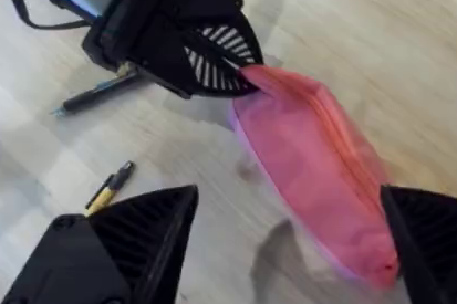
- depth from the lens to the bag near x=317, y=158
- It's roughly 32.0 centimetres from the lens.
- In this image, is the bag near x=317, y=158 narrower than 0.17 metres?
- Yes.
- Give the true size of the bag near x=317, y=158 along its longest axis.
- I'd say 19.9 centimetres.
